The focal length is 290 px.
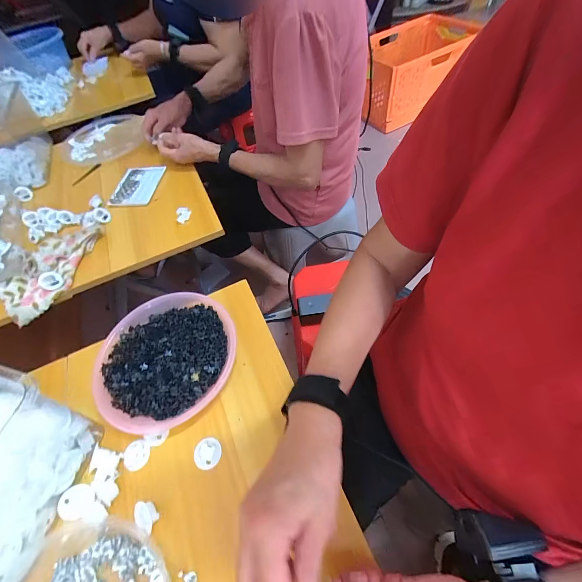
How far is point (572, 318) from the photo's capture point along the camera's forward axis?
178 mm

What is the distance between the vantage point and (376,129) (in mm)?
1578

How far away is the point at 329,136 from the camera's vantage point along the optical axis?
23.01 inches

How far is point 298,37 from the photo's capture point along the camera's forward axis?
0.457 metres

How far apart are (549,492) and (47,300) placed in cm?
69.9

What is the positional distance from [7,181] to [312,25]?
75.5cm

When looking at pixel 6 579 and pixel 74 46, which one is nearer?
pixel 6 579

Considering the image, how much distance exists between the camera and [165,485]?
34.6 centimetres

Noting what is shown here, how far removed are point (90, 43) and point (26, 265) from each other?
3.291 feet

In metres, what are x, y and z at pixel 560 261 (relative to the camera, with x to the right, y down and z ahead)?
(0.157, -0.017, 0.171)

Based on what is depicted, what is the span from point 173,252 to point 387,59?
1915 millimetres

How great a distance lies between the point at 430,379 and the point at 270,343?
0.217m

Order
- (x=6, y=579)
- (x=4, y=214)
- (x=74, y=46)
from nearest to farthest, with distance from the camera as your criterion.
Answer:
(x=6, y=579)
(x=4, y=214)
(x=74, y=46)

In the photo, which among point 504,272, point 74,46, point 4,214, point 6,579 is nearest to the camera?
point 504,272

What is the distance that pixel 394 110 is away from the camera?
4.964ft

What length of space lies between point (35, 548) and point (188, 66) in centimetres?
124.2

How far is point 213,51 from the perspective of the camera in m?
0.989

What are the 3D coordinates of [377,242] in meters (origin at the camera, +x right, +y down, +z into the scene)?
(0.099, -0.055, 0.337)

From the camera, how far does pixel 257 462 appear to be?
13.72 inches

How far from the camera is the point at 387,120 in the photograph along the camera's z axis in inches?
60.96

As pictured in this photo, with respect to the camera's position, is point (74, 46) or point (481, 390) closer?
point (481, 390)

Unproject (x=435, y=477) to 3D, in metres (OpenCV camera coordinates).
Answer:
(0.170, 0.218, 0.346)

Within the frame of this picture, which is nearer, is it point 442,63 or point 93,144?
point 93,144
